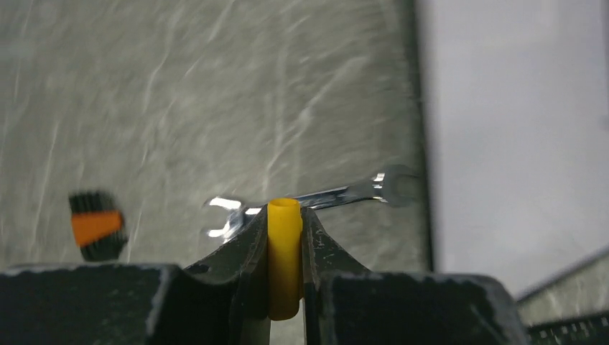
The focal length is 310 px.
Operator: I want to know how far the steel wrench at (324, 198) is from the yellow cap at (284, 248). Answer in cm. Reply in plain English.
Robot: The distance is about 23.3 cm.
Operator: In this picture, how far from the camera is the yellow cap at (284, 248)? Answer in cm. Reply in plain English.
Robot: About 9.1 cm.
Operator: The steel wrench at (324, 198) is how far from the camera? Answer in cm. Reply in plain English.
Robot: Roughly 32.2 cm from the viewpoint.
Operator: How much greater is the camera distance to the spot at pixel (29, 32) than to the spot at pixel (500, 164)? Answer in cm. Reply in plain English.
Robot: Close to 15.9 cm.
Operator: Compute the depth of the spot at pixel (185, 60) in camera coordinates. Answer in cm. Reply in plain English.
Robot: I'd say 32.9 cm.
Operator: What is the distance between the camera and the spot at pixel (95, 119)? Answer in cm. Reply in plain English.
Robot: 32.7 cm or so.
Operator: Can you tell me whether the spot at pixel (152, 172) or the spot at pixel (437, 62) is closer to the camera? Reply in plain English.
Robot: the spot at pixel (437, 62)
